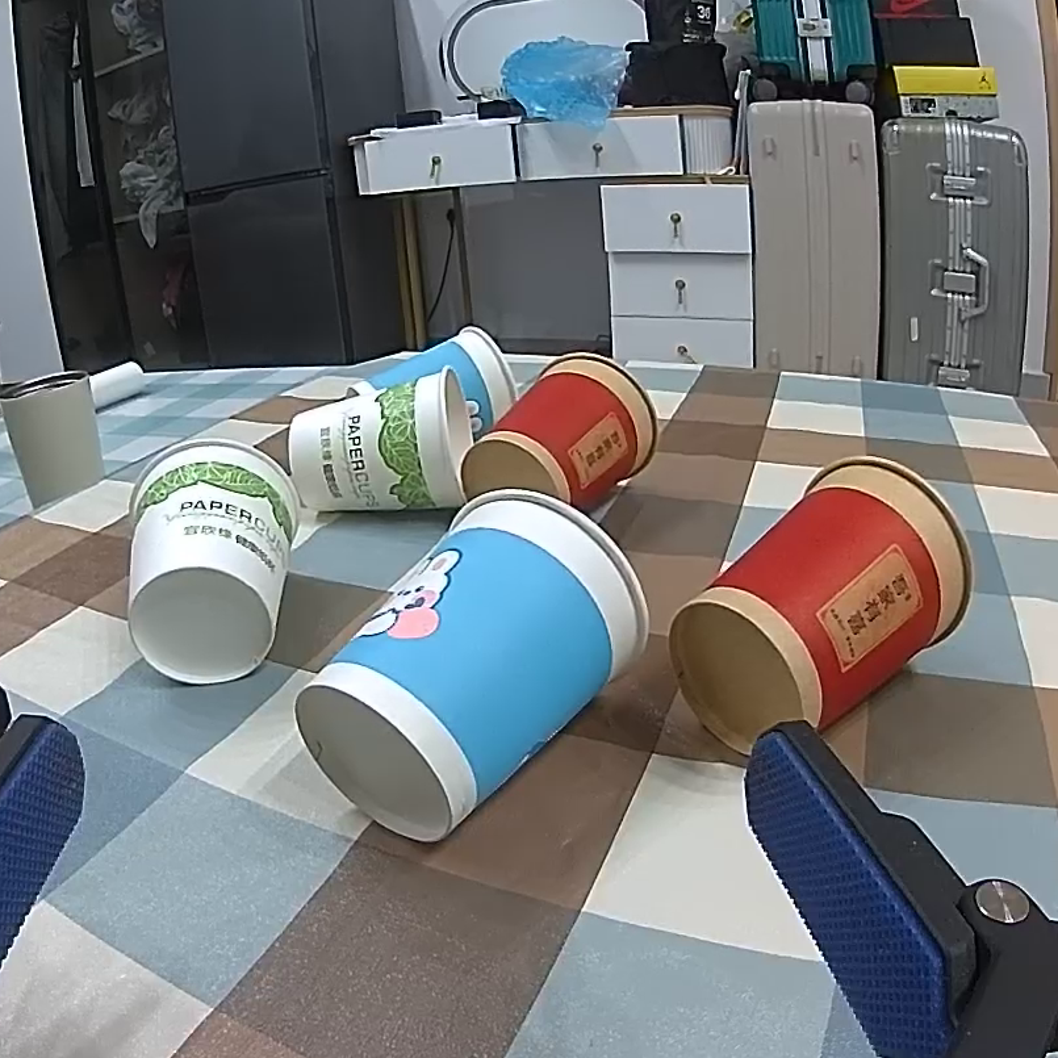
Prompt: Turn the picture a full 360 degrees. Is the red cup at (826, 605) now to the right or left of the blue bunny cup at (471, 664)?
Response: right

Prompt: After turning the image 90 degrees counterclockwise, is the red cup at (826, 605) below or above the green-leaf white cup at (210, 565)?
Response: above

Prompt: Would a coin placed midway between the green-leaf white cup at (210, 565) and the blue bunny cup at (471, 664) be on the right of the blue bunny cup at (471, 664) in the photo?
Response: no

